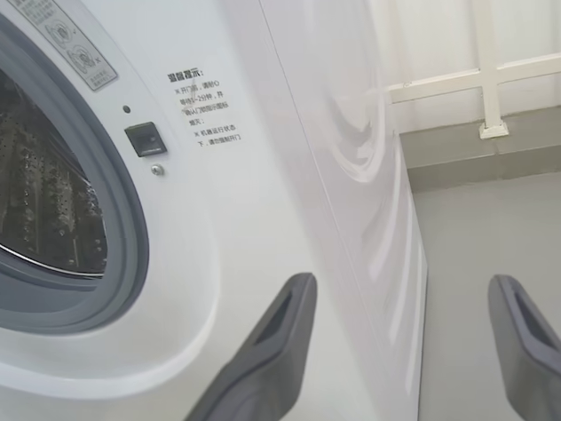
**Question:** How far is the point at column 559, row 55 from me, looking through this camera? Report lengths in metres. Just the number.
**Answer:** 0.977

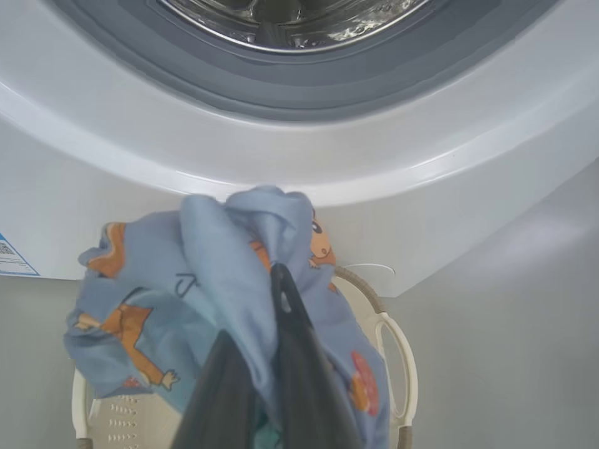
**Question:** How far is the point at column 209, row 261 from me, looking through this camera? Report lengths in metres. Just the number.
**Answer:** 0.076

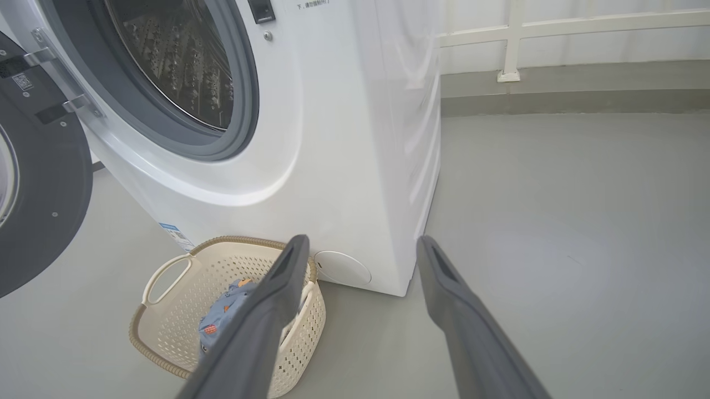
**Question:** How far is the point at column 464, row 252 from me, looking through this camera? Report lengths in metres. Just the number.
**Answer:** 0.562

